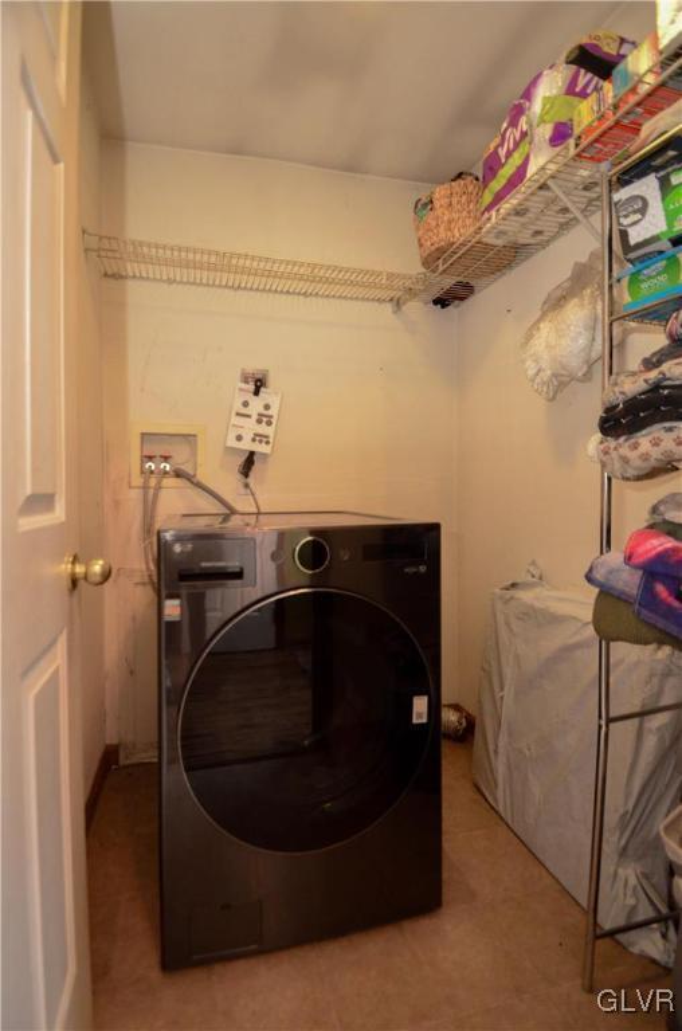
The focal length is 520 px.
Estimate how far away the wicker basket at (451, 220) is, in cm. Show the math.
Edge pixels: (416, 244), (480, 183)
True span ≈ 27.3 cm
Span in the image = √((480 − 416)² + (244 − 183)²) = 88 px
Depth = focal length × true span ÷ span in the image = 520 × 27.3 ÷ 88 = 161.3 cm
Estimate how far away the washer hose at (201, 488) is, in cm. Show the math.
Edge pixels: (171, 467), (238, 513)
True span ≈ 30.8 cm
Span in the image = √((238 − 171)² + (513 − 467)²) = 81 px
Depth = focal length × true span ÷ span in the image = 520 × 30.8 ÷ 81 = 197.7 cm
